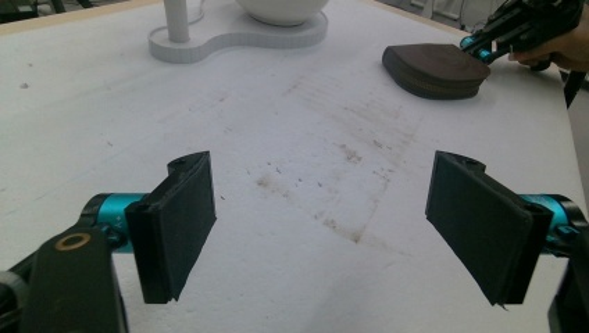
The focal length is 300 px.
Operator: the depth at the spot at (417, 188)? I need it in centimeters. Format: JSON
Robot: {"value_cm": 22.3}
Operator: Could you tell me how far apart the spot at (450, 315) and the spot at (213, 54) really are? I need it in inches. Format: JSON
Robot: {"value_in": 12.0}
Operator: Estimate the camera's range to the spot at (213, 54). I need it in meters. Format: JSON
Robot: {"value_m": 0.318}
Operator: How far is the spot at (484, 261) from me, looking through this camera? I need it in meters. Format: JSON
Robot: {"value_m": 0.080}
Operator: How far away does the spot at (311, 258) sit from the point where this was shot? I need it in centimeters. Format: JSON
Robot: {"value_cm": 16.8}
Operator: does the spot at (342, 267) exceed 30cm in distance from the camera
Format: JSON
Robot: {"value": false}
